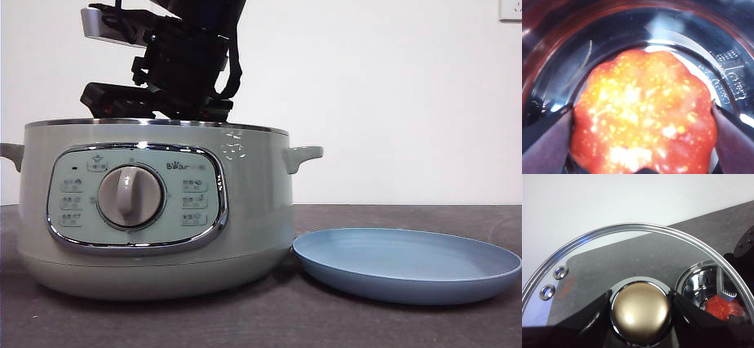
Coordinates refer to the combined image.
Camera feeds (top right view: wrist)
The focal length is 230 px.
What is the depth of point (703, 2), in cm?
14.3
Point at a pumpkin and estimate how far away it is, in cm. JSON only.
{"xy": [643, 121], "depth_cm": 9.6}
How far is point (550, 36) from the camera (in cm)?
13.7
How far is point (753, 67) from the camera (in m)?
0.156
